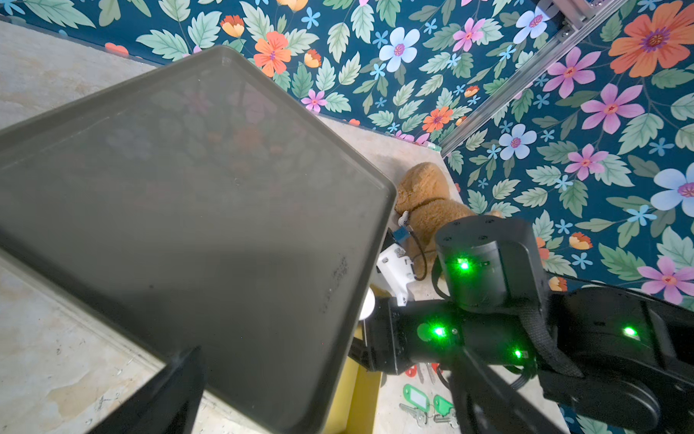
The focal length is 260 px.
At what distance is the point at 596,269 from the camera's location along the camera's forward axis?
0.58 metres

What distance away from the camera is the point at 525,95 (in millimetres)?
699

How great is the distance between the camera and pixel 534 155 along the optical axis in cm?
68.0

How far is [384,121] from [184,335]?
0.70 meters

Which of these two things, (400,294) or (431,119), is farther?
(431,119)

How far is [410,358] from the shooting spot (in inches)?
9.78

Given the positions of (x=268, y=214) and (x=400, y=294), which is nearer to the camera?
(x=268, y=214)

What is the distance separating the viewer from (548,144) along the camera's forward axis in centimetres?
65.6

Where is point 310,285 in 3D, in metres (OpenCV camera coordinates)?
(-0.024, 0.041, 0.164)

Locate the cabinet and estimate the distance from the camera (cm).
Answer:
(173, 201), 14.3 cm

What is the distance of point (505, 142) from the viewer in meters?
0.74

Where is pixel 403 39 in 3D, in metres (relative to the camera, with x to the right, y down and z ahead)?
(0.118, -0.352, 0.548)

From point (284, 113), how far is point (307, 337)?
6.73 inches

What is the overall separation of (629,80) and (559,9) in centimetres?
19.4

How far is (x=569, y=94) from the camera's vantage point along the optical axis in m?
0.63

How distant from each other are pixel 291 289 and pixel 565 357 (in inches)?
7.22

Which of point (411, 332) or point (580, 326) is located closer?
point (580, 326)

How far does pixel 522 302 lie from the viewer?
0.19m
